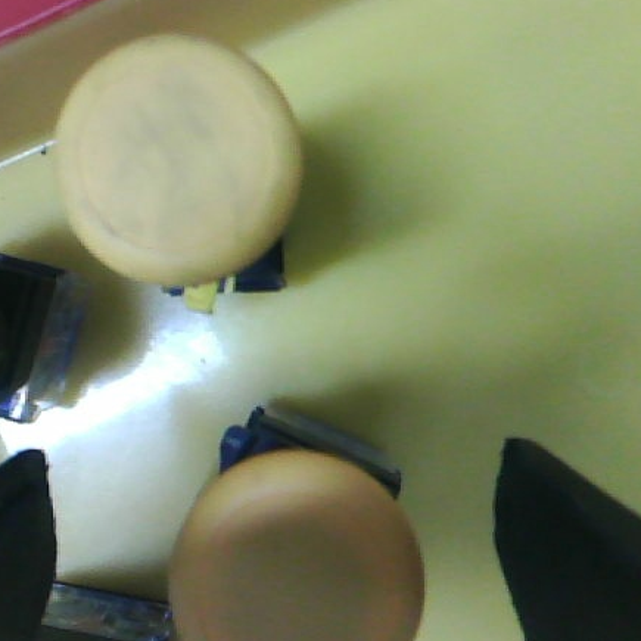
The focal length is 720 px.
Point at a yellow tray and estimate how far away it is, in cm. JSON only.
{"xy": [517, 239], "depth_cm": 18.4}
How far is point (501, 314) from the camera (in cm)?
18.3
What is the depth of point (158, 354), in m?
0.187
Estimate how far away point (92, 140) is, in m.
0.114
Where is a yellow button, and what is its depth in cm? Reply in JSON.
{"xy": [177, 151], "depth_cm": 11.3}
